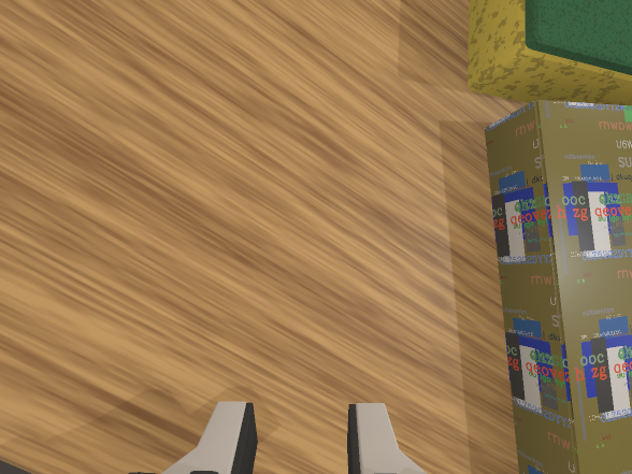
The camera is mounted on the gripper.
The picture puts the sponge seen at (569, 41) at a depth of 13.7cm.
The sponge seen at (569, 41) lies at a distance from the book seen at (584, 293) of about 9.1cm.
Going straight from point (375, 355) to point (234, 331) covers 5.4cm.
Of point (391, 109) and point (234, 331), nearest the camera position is point (234, 331).
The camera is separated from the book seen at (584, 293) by 14.1cm.
